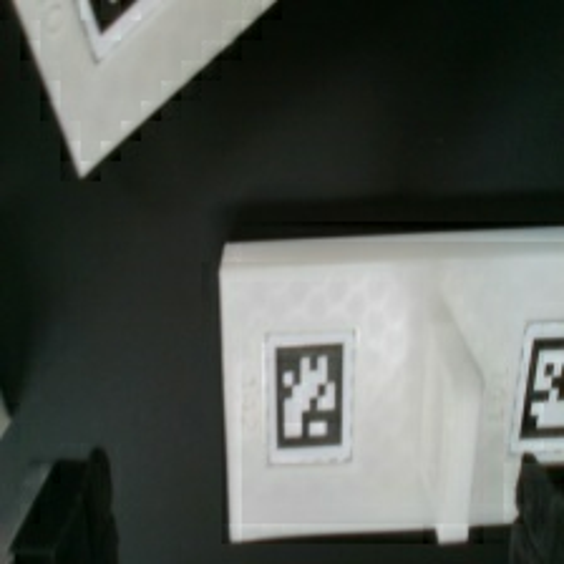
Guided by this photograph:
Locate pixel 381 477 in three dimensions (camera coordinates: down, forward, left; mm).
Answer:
(36, 126, -30)

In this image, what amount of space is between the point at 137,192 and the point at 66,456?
6.1 centimetres

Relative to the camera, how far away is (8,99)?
4.37 inches

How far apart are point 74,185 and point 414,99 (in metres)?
0.099

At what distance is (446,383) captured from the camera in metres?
0.103

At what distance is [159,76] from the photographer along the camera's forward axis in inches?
3.92

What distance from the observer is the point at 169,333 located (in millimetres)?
128

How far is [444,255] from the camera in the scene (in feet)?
0.371

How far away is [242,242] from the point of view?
0.121 meters

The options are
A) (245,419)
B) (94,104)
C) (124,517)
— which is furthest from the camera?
(124,517)

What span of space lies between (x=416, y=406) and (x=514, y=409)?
3.0cm

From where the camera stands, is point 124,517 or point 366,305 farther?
point 124,517

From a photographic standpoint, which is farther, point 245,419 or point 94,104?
point 245,419

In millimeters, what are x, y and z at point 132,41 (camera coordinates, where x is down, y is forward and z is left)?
(-32, 98, 38)

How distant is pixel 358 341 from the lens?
117mm

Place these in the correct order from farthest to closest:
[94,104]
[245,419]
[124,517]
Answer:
[124,517]
[245,419]
[94,104]

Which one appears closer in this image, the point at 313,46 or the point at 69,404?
the point at 313,46

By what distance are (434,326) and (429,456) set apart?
0.072 ft

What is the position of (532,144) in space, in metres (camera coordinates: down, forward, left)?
(-0.022, 0.117, -0.073)

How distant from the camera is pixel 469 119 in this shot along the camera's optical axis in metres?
0.116

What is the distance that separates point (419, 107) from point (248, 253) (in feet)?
0.180

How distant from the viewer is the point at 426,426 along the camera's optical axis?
118 mm
